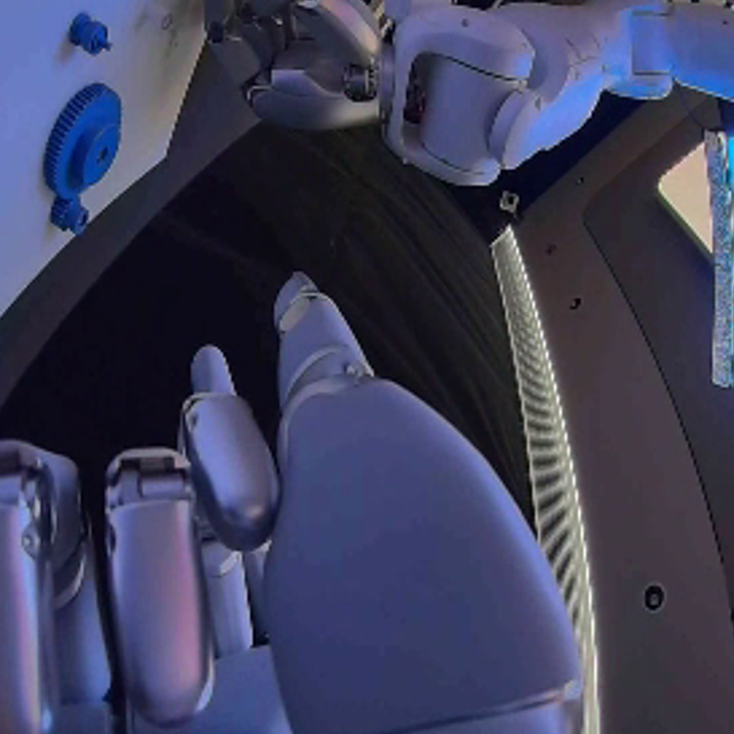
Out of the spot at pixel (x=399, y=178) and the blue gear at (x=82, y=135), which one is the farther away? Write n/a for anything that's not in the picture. Looks like the spot at pixel (x=399, y=178).
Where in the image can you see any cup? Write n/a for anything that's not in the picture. n/a
